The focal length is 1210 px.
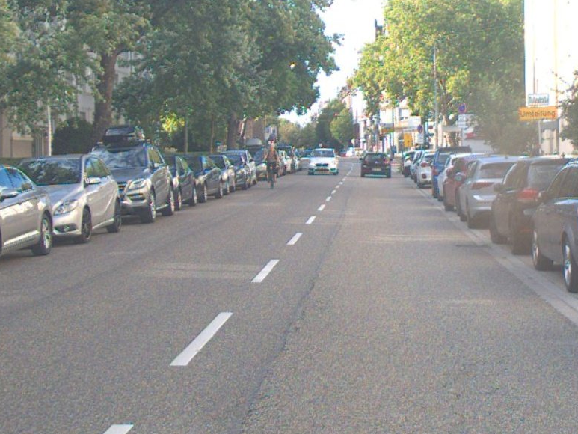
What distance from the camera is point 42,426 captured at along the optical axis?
6834mm

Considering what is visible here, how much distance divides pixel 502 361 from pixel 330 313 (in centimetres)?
303

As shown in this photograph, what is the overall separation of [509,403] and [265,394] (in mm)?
1531

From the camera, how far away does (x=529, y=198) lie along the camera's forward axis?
1843 cm

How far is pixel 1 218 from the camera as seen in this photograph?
55.9ft

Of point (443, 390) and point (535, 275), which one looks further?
point (535, 275)

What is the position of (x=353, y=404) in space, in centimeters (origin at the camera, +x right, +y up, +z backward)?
(40, -109, -744)

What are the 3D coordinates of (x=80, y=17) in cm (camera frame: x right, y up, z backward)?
(-721, 660, -4223)

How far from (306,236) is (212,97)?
46.0m

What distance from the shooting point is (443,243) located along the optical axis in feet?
69.8

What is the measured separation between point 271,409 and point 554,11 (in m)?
66.8

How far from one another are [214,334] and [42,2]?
33.7m

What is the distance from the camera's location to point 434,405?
741cm

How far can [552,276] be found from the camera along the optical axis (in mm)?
15320

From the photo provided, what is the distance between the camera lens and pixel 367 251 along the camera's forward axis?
63.7 feet

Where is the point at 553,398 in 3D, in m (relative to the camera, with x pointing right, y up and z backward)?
(1.68, -1.10, -7.60)

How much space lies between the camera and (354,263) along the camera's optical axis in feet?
56.6

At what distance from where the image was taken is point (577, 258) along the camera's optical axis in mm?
13286

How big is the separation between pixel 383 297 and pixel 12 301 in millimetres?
3867
